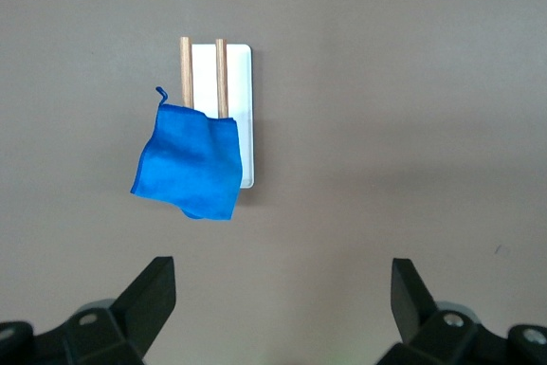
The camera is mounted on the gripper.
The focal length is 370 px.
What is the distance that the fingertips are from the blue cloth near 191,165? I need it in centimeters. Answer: The straight-line distance between the gripper tips and the blue cloth near 191,165 is 34.0cm.
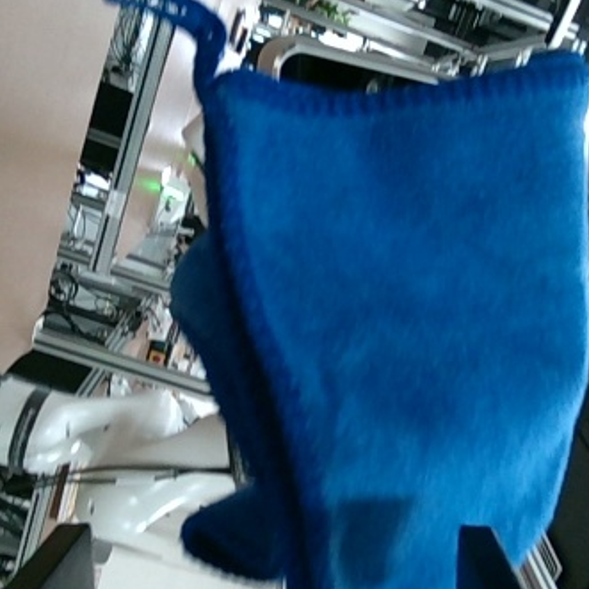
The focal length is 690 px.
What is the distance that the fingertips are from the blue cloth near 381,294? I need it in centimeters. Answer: The straight-line distance between the gripper tips and the blue cloth near 381,294 is 7.1cm.
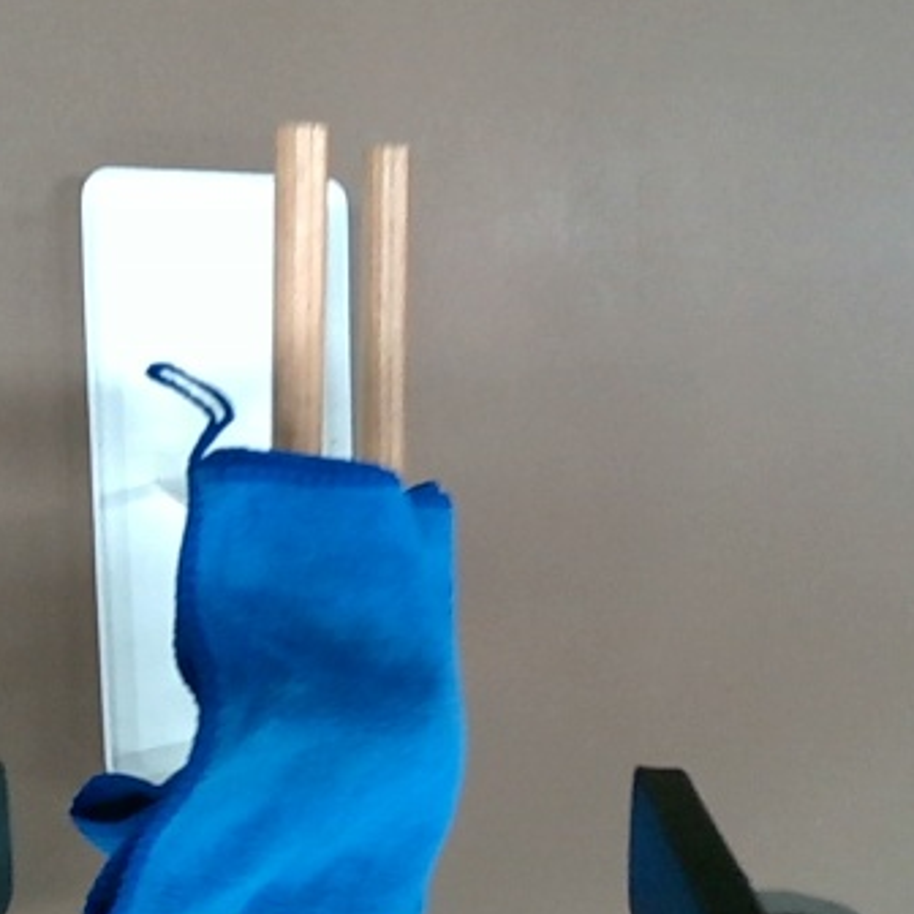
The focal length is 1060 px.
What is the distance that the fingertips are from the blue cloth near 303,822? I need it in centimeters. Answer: The straight-line distance between the gripper tips and the blue cloth near 303,822 is 12.8cm.
